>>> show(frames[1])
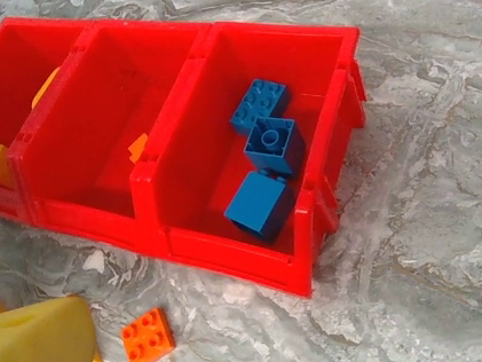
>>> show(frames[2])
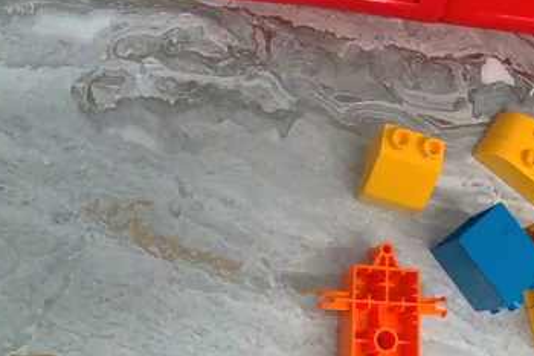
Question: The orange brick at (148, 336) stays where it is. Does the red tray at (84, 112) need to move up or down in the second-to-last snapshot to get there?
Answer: down

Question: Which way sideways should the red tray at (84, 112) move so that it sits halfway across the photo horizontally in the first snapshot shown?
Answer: right

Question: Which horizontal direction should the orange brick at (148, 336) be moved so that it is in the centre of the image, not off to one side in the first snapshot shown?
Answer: right

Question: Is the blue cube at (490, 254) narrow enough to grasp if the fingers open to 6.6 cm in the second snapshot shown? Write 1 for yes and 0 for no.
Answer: 1

